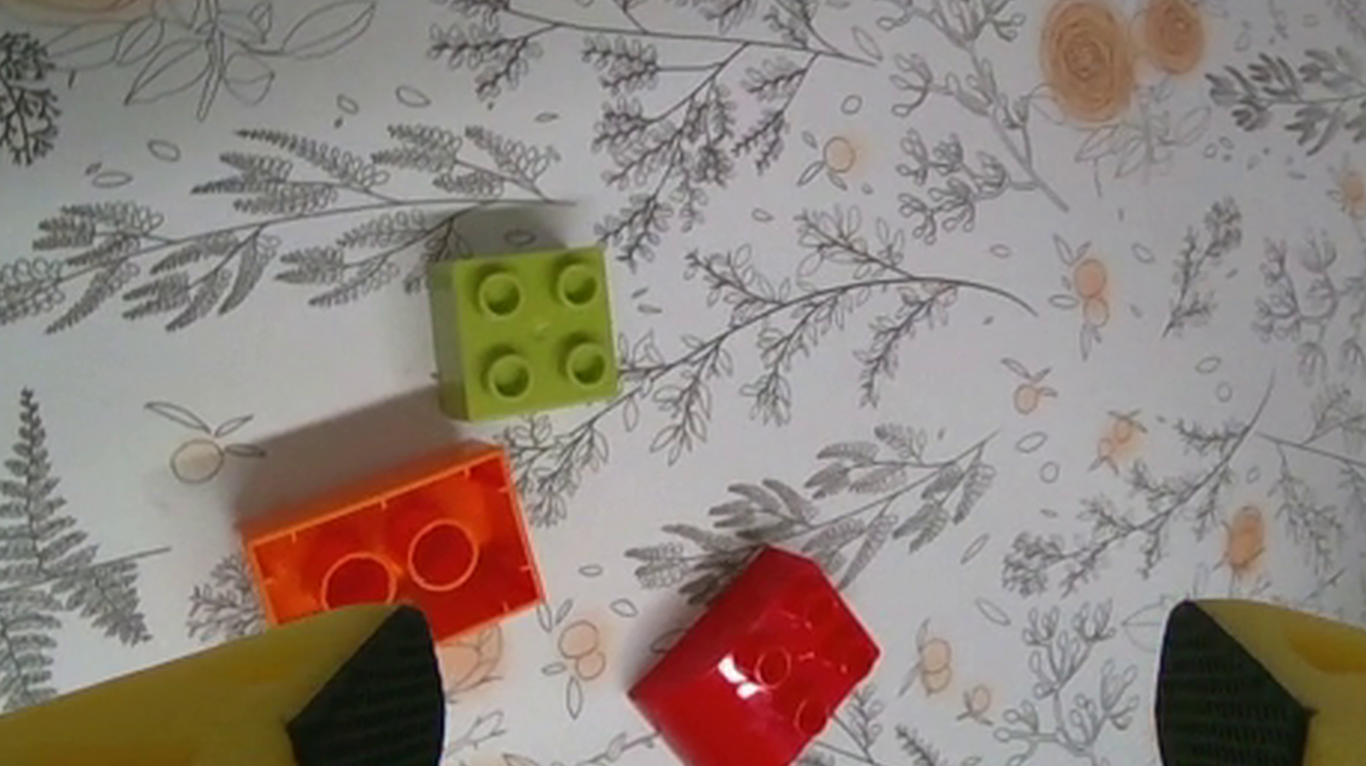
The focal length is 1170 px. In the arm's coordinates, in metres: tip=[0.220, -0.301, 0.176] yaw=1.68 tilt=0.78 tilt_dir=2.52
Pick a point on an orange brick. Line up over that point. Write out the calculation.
Orange brick: pixel (395, 543)
Where the gripper would land: (369, 492)
Offset right in the image: about 0.004 m
Offset up in the image: about -0.009 m
Image right, in the arm's axes = (cos(yaw), sin(yaw)) = (cos(1.68), sin(1.68)) = (-0.109, 0.994)
Image up, in the arm's axes = (-sin(yaw), cos(yaw)) = (-0.994, -0.109)
Move = offset right * image right + offset up * image up = 0.004 * (-0.109, 0.994) + (-0.009) * (-0.994, -0.109) = (0.009, 0.005) m
New position = tip + move = (0.220, -0.301) + (0.009, 0.005) = (0.229, -0.296) m
Distance to move = sqrt(0.009^2 + 0.005^2) = 0.010 m
Lined up before the move (within 0.02 m)? 0.010 < 0.02, so yes
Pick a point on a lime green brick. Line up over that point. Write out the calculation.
Lime green brick: pixel (523, 329)
Where the gripper would land: (369, 492)
Offset right in the image: about 0.029 m
Offset up in the image: about 0.030 m
Image right, in the arm's axes = (cos(yaw), sin(yaw)) = (cos(1.68), sin(1.68)) = (-0.109, 0.994)
Image up, in the arm's axes = (-sin(yaw), cos(yaw)) = (-0.994, -0.109)
Move = offset right * image right + offset up * image up = 0.029 * (-0.109, 0.994) + 0.030 * (-0.994, -0.109) = (-0.033, 0.026) m
New position = tip + move = (0.220, -0.301) + (-0.033, 0.026) = (0.187, -0.275) m
Distance to move = sqrt((-0.033)^2 + 0.026^2) = 0.042 m
Lined up before the move (within 0.02 m)? 0.042 >= 0.02, so no
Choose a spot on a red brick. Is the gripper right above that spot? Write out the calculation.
Red brick: pixel (759, 666)
Where the gripper would land: (369, 492)
Offset right in the image: about 0.083 m
Offset up in the image: about -0.043 m
Image right, in the arm's axes = (cos(yaw), sin(yaw)) = (cos(1.68), sin(1.68)) = (-0.109, 0.994)
Image up, in the arm's axes = (-sin(yaw), cos(yaw)) = (-0.994, -0.109)
Move = offset right * image right + offset up * image up = 0.083 * (-0.109, 0.994) + (-0.043) * (-0.994, -0.109) = (0.034, 0.087) m
New position = tip + move = (0.220, -0.301) + (0.034, 0.087) = (0.254, -0.214) m
Distance to move = sqrt(0.034^2 + 0.087^2) = 0.093 m
Lined up (within 0.02 m)? 0.093 >= 0.02, so no
